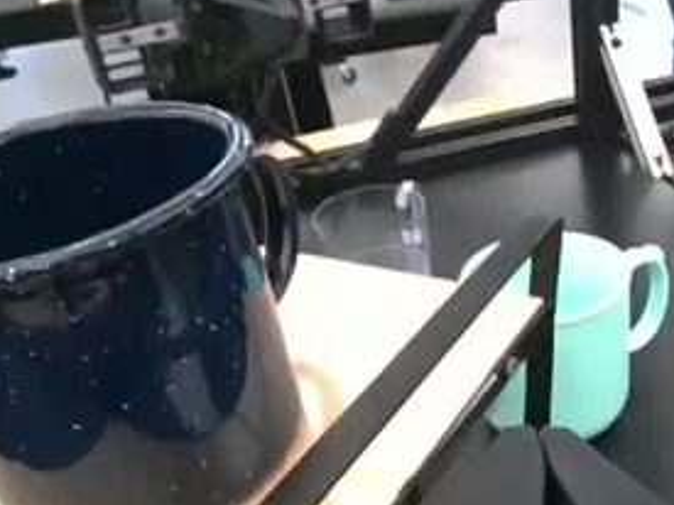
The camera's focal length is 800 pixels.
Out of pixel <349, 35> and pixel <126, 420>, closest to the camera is pixel <126, 420>.
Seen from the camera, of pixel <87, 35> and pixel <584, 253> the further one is pixel <87, 35>.
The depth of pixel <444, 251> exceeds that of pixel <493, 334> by 381 mm.
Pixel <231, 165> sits 198 mm from the camera.
